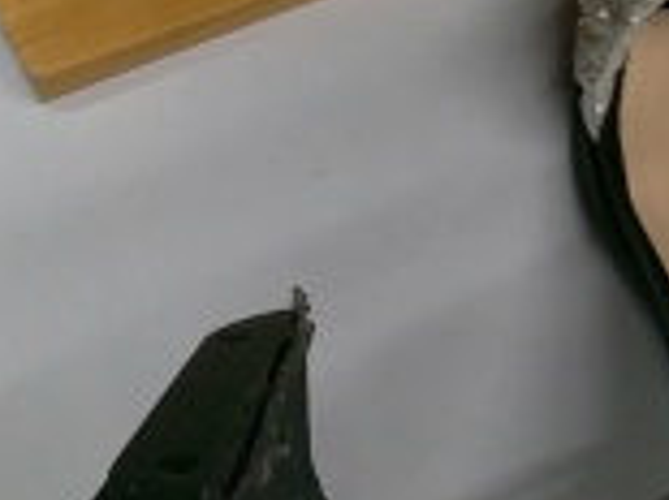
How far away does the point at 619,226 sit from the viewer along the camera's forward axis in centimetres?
20.1

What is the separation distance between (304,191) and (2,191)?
0.06m

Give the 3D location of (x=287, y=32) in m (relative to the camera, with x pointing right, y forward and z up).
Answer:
(-0.010, 0.225, 0.050)

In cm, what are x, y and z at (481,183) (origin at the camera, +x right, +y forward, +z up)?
(3.4, 21.5, 1.5)

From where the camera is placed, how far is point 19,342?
0.19m

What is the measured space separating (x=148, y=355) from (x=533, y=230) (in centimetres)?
8.8

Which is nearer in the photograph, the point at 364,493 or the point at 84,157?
the point at 364,493

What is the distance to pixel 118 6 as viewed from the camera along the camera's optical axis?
0.694 feet

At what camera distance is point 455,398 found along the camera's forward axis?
0.20m

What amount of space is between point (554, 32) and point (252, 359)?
16.6 cm

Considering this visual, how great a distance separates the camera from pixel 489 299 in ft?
0.67

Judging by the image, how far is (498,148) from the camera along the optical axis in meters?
0.22

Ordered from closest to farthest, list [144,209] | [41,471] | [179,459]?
[179,459], [41,471], [144,209]

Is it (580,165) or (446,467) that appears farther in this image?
(580,165)

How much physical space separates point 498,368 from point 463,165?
1.90 inches

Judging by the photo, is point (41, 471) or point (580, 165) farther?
point (580, 165)

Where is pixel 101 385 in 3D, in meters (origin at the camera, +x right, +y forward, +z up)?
(-0.046, 0.192, -0.027)

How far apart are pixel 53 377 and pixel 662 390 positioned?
12.8cm

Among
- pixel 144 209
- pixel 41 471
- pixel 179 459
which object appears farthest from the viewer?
pixel 144 209

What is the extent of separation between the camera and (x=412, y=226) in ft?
0.69

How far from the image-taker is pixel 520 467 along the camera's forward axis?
0.627 feet

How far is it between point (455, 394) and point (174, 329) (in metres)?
0.06

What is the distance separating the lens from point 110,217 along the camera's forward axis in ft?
0.67
